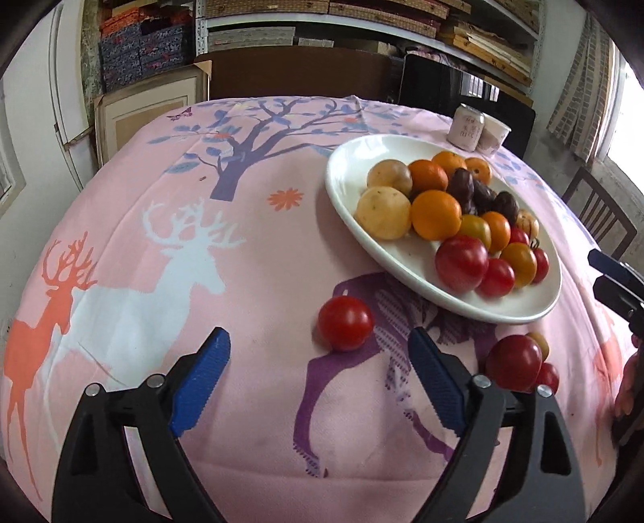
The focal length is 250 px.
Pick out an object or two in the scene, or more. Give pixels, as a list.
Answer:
- white plate (342, 181)
- wooden chair (600, 217)

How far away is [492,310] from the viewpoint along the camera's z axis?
0.15 metres

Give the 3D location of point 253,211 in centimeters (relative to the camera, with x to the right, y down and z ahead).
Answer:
(-5.6, -4.7, 20.6)

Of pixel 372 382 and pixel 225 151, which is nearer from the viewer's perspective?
pixel 372 382

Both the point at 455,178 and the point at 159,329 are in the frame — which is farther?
the point at 455,178

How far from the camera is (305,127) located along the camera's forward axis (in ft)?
1.15

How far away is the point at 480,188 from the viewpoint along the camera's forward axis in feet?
0.65

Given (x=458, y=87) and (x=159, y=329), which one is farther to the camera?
(x=458, y=87)

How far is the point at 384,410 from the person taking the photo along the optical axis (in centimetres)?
11.4

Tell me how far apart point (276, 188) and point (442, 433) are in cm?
24.0

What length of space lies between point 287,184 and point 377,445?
226mm

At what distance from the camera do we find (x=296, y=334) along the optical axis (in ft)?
0.46

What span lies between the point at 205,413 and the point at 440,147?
0.36 meters

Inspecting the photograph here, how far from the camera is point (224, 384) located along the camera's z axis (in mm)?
115

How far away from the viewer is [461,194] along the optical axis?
163mm

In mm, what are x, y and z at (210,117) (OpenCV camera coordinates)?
(-205, -280, 376)

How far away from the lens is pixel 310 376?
12.5 centimetres

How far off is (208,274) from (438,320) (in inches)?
6.26
